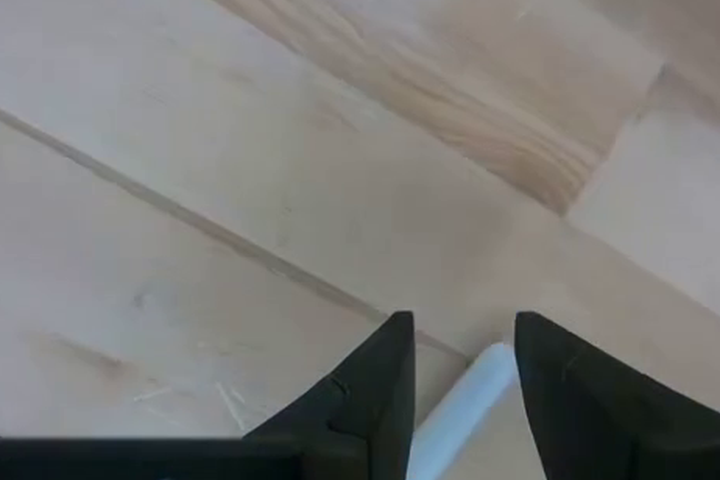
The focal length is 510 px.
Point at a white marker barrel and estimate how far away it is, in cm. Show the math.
Location: (454, 410)
Edges: (435, 407), (471, 435)
Apparent size = √((471 − 435)² + (435 − 407)²) = 46 px
Actual size ≈ 1.3 cm
Depth = focal length × actual size ÷ apparent size = 510 × 1.3 ÷ 46 = 14.4 cm
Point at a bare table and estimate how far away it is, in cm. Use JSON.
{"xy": [229, 144], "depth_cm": 11.5}
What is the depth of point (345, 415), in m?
0.06
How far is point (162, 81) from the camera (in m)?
0.11
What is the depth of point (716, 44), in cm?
11.9
